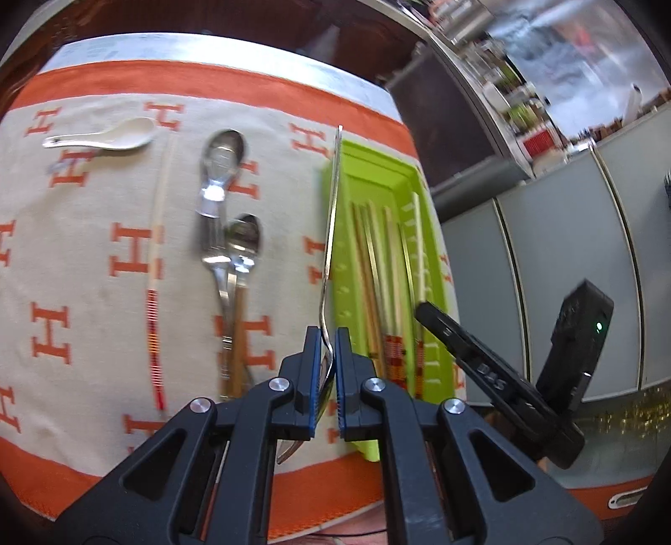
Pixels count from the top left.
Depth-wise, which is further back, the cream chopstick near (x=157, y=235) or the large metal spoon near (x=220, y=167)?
The large metal spoon, by depth.
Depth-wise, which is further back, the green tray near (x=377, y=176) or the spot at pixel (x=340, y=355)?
The green tray near (x=377, y=176), by depth.
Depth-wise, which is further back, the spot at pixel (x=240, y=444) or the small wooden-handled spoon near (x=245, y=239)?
The small wooden-handled spoon near (x=245, y=239), by depth.
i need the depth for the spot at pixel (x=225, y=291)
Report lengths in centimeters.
That's 19.0 centimeters.
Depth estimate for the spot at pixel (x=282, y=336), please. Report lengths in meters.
Depth: 0.204 meters.
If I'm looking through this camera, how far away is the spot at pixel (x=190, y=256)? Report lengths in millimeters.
Estimated at 184 millimeters.
